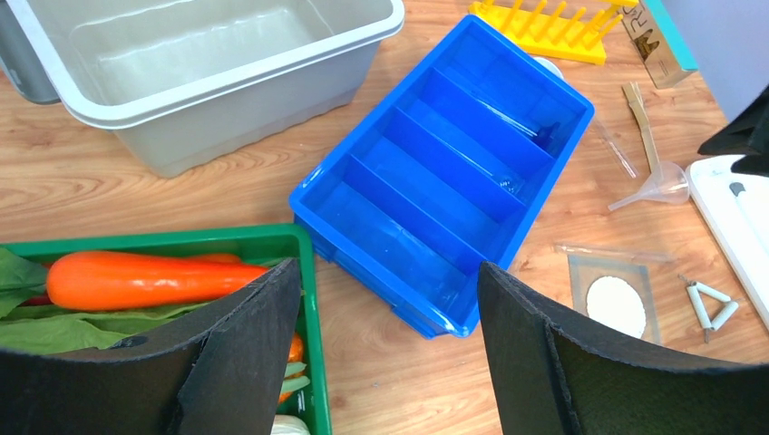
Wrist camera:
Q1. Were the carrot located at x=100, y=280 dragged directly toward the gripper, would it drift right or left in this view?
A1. right

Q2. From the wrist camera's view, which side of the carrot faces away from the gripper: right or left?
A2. left

